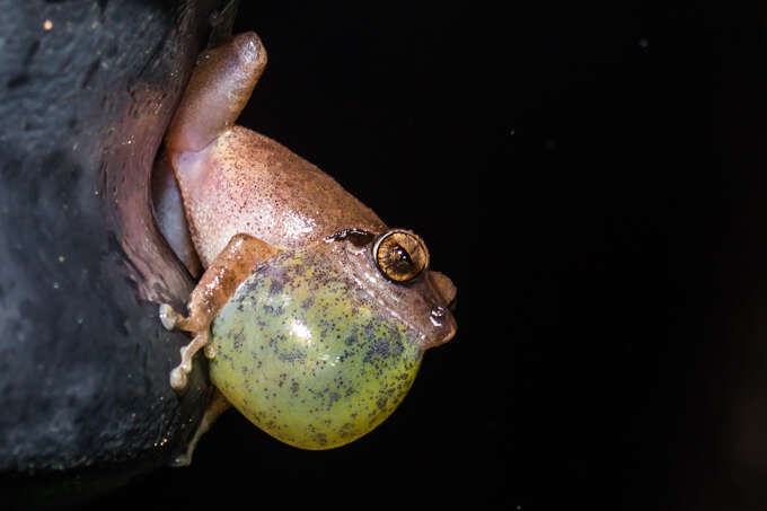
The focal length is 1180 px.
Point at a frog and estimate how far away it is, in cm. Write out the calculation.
Position in the image: (288, 275)
Edges: (193, 72), (366, 431)
Size in the image = √((366 - 193)² + (431 - 72)²) = 399 px
Actual size ≈ 2.8 cm
Distance = focal length · actual size / size in the image = 1180 · 2.8 / 399 = 8.3 cm
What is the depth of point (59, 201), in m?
0.079
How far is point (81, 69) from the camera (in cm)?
7.8
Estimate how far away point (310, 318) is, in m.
0.081
